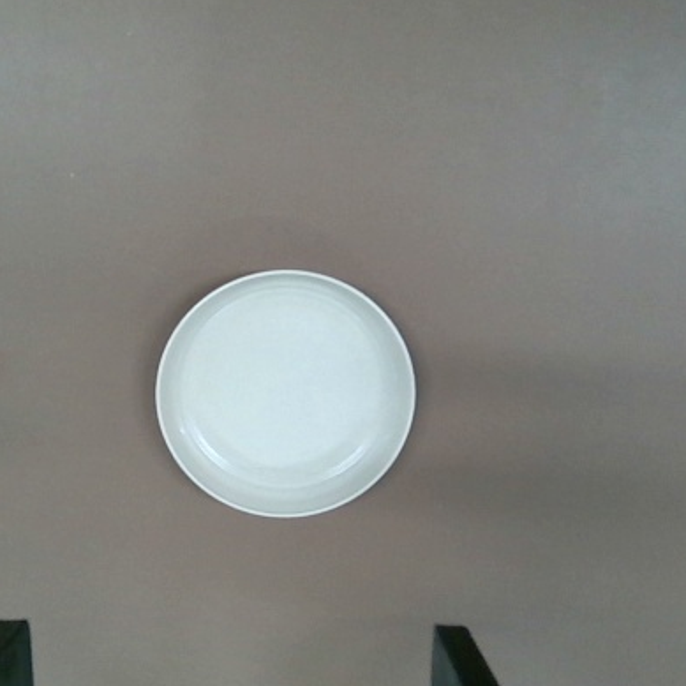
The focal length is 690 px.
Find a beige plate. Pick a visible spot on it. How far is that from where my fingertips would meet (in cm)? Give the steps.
Where the fingertips would meet: at (238, 641), depth ≈ 16.4 cm
Beige plate: at (284, 392), depth ≈ 54.3 cm
Forward = object depth − fingertip depth = 54.3 − 16.4 = 37.9 cm
Right of the fingertips ≈ 1.2 cm
Down from the fingertips ≈ -6.0 cm
Total distance = √(forward² + right² + down²) = √(37.9² + 1.2² + (-6.0)²) = 38.4 cm
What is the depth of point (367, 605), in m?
0.600
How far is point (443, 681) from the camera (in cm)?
13.9
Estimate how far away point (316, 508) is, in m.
0.555
